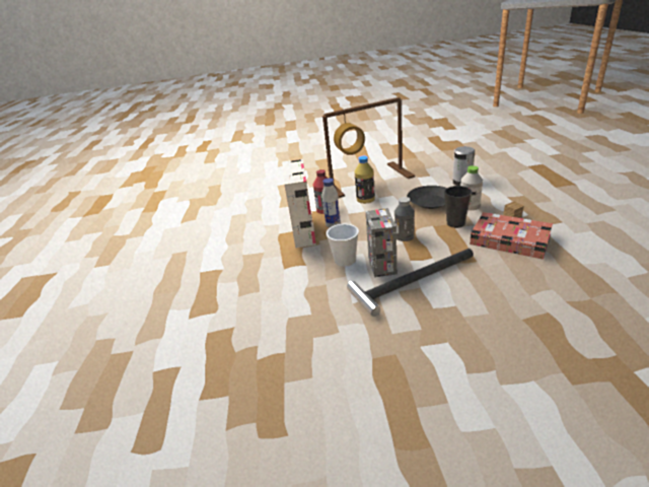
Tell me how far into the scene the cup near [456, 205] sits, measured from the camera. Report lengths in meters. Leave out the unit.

1.15

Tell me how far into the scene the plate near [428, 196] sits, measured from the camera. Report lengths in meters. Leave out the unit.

1.37

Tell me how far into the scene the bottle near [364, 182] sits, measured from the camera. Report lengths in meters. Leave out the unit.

1.34

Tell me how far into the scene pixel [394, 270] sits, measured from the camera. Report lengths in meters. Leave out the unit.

1.04

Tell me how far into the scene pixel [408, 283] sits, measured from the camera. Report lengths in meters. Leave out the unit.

0.99

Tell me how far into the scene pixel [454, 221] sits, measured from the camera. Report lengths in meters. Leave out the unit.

1.18

